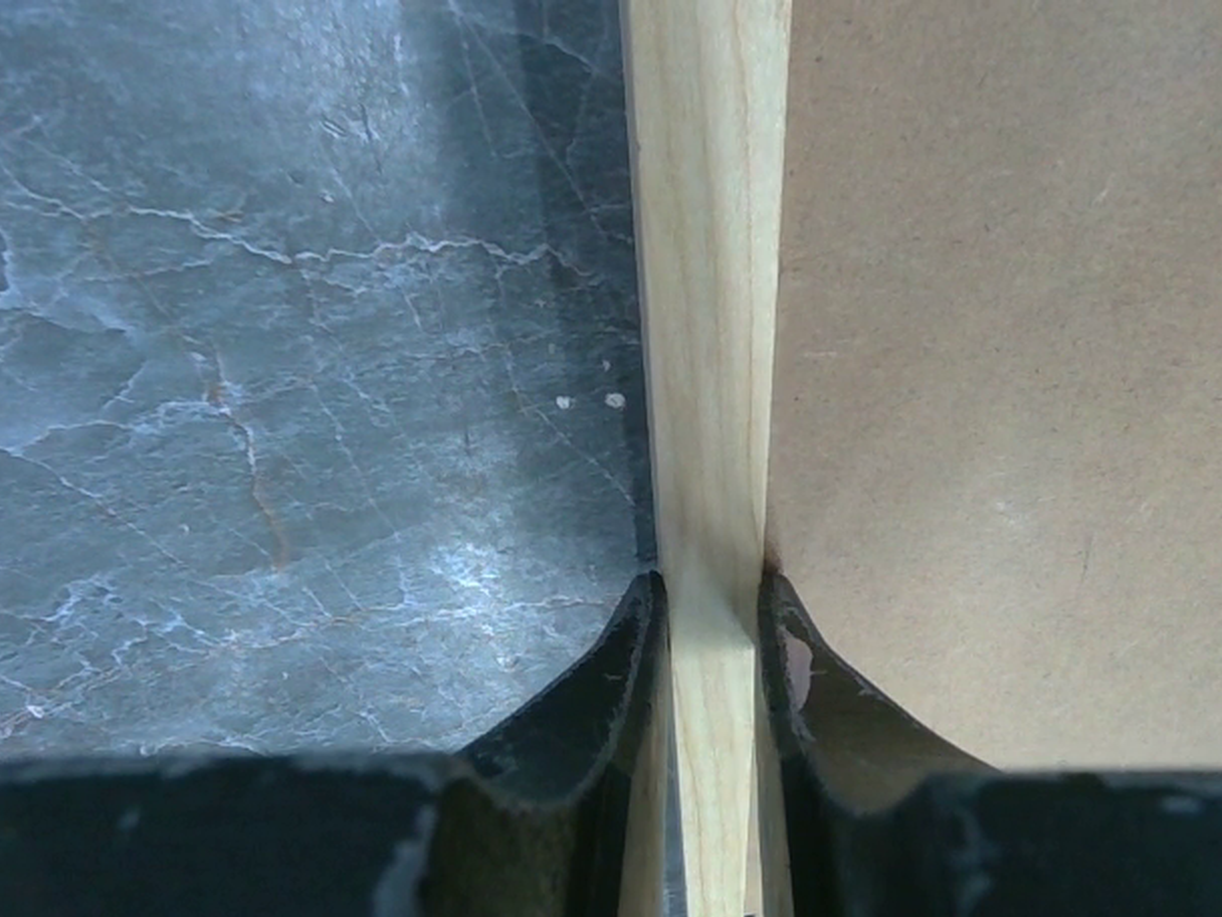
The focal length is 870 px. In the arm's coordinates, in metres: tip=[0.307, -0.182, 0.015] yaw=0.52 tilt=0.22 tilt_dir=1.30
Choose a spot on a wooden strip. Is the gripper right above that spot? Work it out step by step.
Wooden strip: pixel (708, 45)
Where the gripper would land: (714, 593)
Error right in the picture ≈ 0.000 m
Error up in the picture ≈ 0.086 m
Picture right, in the arm's axes = (cos(yaw), sin(yaw)) = (cos(0.52), sin(0.52)) = (0.868, 0.497)
Picture up, in the arm's axes = (-sin(yaw), cos(yaw)) = (-0.497, 0.868)
Move = error right × picture right + error up × picture up = 0.000 × (0.868, 0.497) + 0.086 × (-0.497, 0.868) = (-0.043, 0.075) m
Target = tip + move = (0.307, -0.182) + (-0.043, 0.075) = (0.264, -0.107) m
Length of the move = √((-0.043)² + 0.075²) = 0.086 m
Lined up (within 0.02 m)? 0.086 ≥ 0.02, so no
